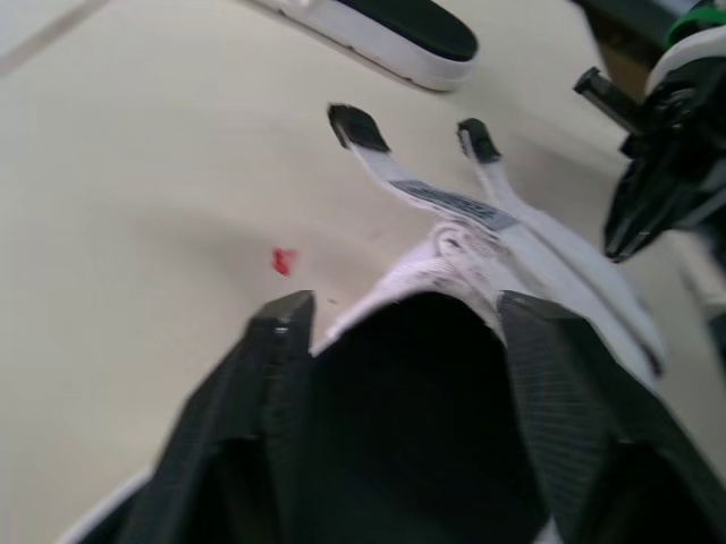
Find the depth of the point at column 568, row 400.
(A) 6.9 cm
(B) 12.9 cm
(A) 6.9 cm
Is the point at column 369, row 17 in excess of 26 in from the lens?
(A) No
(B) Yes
(A) No
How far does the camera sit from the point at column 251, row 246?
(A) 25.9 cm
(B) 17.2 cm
(B) 17.2 cm
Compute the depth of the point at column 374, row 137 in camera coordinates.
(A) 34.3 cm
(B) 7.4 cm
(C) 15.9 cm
(C) 15.9 cm
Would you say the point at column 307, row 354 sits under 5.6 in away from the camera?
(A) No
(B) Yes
(B) Yes
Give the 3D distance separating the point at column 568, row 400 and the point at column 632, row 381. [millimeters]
10 mm
